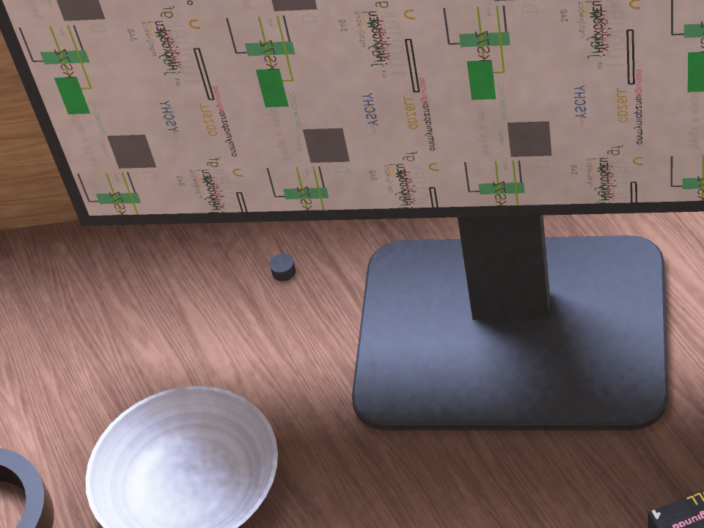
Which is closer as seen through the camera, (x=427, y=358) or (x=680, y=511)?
(x=680, y=511)

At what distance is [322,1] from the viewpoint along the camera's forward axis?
94.4 cm

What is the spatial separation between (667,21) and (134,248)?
51.6 centimetres

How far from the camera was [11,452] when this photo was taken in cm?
114.3

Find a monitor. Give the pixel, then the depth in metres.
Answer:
(408, 147), 1.030 metres

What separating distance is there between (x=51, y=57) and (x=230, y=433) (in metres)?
0.303

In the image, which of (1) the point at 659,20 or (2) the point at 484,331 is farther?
(2) the point at 484,331

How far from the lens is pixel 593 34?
94.2cm

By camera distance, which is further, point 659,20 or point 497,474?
point 497,474

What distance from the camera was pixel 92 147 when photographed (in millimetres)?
1060

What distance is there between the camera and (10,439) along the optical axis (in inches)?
46.50

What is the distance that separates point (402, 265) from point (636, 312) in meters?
0.179

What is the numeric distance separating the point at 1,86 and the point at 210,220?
0.705 ft

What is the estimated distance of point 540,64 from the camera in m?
0.965

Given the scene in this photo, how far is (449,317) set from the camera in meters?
1.181

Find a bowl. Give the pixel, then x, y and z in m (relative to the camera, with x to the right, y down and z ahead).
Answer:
(182,462), at (-0.119, 0.139, 1.141)

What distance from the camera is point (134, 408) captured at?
115.2 cm

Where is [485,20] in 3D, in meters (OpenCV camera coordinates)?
(0.078, -0.141, 0.943)

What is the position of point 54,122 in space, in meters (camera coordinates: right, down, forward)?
(-0.191, -0.091, 1.046)
